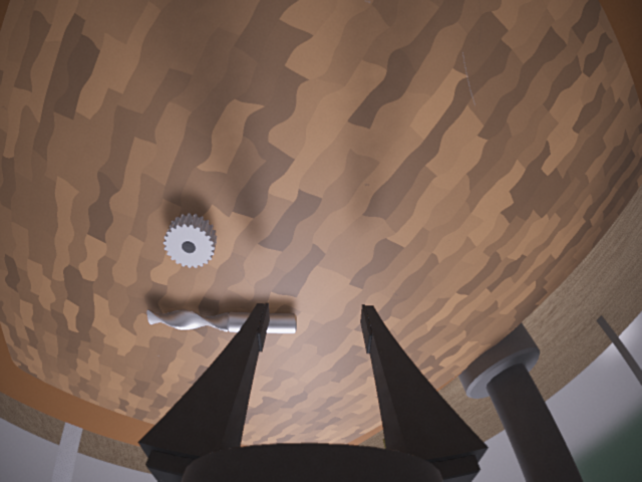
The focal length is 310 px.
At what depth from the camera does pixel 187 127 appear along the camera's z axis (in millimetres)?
114

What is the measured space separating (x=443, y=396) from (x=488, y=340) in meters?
2.205

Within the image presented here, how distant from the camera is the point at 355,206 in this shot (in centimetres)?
14.7

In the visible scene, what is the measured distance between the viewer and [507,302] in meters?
0.214

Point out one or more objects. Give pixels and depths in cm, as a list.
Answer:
- gear (193, 233): 13.2 cm

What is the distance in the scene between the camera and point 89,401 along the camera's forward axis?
23.7cm

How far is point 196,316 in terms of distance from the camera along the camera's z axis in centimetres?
16.6

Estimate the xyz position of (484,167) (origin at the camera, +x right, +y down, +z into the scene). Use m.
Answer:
(0.084, -0.038, 0.142)

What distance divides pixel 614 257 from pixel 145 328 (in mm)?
2445

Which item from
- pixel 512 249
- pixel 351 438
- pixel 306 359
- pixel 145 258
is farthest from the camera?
pixel 351 438

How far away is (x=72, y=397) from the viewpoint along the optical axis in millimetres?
236

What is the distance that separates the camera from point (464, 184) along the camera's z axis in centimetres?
14.7

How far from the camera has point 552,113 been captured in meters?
0.127

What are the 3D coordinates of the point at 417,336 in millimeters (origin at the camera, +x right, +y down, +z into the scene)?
(72, 72, 218)

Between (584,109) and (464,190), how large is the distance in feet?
0.322

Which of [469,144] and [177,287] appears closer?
[469,144]

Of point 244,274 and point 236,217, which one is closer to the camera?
point 236,217

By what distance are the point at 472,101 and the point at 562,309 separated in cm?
223.8
